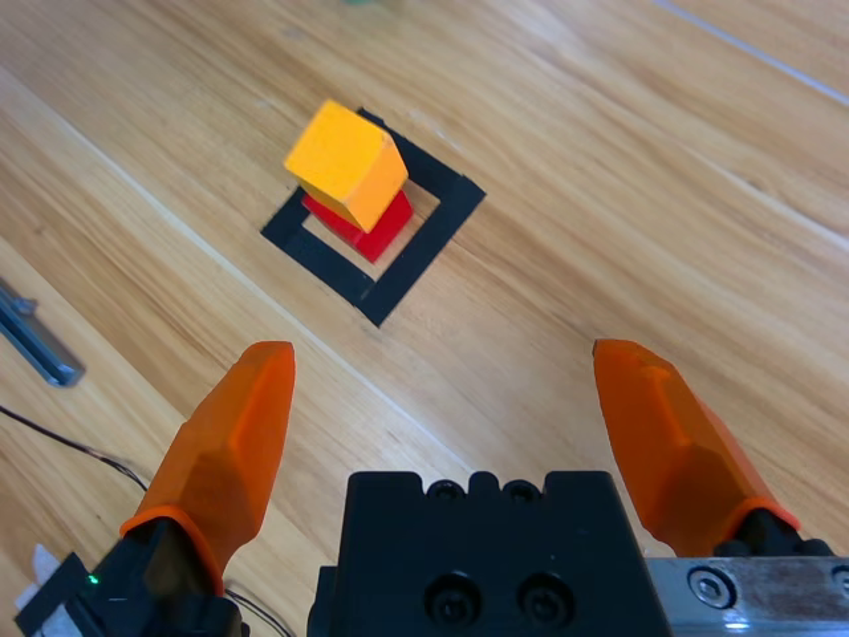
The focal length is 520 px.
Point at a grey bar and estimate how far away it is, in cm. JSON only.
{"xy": [33, 339], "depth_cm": 33.2}
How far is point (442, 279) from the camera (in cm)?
30.6
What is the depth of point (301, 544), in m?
0.297
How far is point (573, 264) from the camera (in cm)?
29.4
